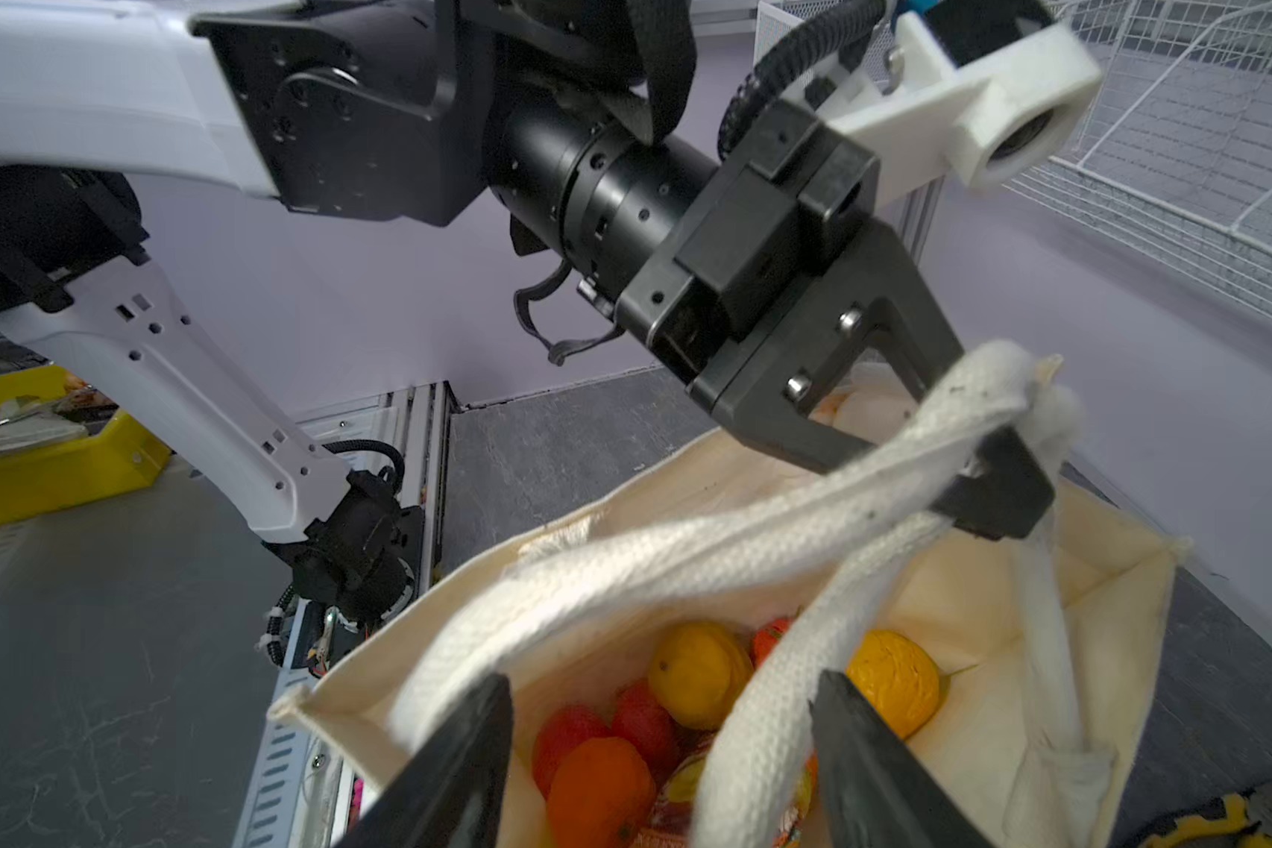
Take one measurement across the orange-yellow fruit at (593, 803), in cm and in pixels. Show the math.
Actual size ~ 5.9 cm
Opposite edges: (553, 779), (637, 830)
Apparent size = sqrt((637 - 553)**2 + (830 - 779)**2) = 98 px
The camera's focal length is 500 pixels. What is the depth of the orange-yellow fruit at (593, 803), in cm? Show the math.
Distance from the camera = focal length * actual size / apparent size = 500 * 5.9 / 98 = 30.1 cm
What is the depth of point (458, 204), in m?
0.18
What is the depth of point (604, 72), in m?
0.15
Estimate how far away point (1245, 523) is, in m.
0.46
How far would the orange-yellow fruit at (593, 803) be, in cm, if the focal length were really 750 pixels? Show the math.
Distance from the camera = focal length * actual size / apparent size = 750 * 5.9 / 98 = 45.2 cm
